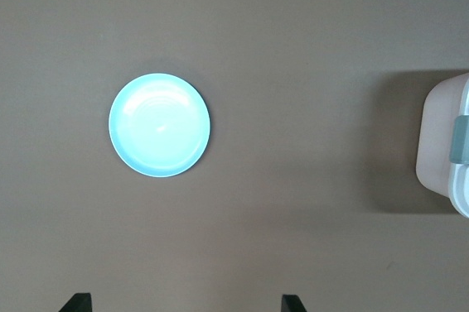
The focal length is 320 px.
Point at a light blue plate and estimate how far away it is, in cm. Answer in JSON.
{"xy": [158, 126], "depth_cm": 59.5}
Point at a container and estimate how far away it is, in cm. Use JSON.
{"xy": [448, 146], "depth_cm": 47.5}
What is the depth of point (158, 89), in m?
0.579
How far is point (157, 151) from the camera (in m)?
0.606
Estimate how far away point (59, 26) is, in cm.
57.3
